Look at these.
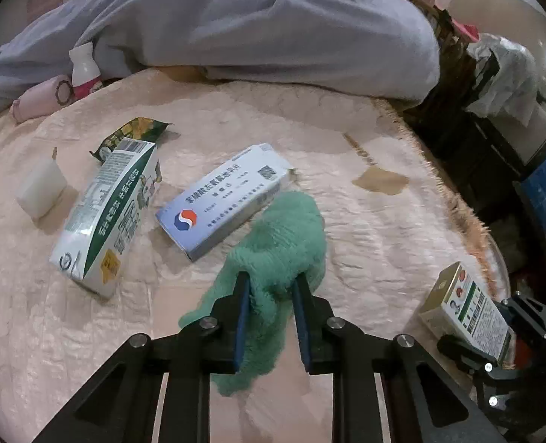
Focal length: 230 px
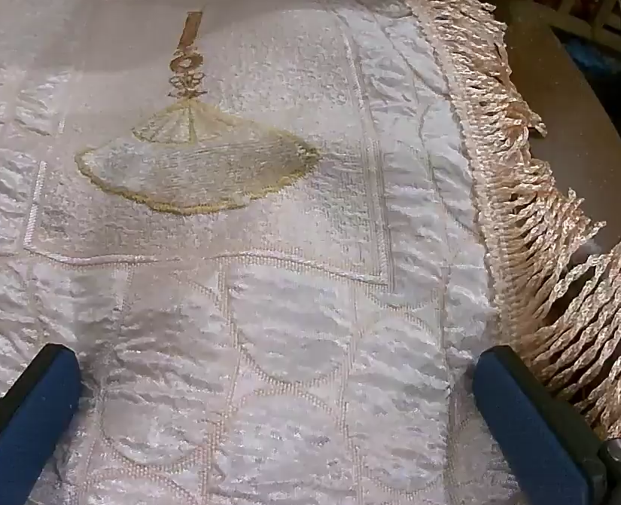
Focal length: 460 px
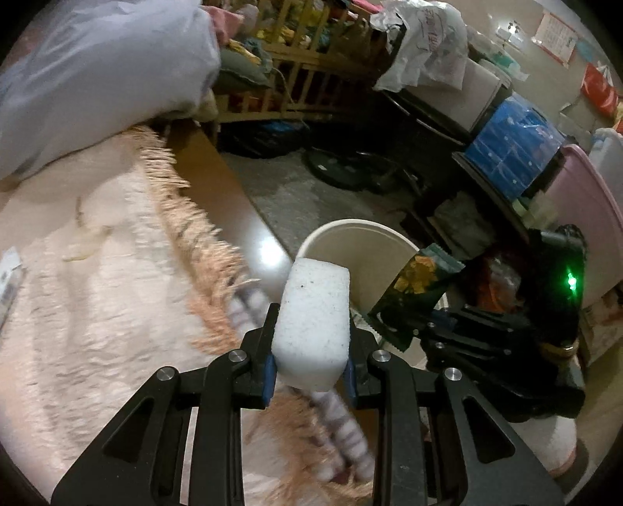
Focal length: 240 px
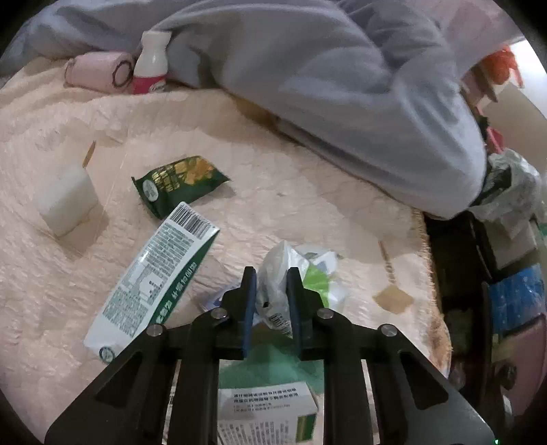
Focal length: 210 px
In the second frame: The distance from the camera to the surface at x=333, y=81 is 135 mm.
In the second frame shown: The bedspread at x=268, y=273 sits 108 mm from the camera.
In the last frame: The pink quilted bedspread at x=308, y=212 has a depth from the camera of 234 mm.
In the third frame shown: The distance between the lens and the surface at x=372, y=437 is 138 mm.
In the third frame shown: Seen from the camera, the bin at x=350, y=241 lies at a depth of 425 mm.
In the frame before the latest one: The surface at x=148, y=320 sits 138 mm from the camera.
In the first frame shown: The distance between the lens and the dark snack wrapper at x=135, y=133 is 204 mm.
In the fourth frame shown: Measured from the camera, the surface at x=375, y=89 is 159 mm away.
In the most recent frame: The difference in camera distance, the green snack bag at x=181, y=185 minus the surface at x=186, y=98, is -30 mm.
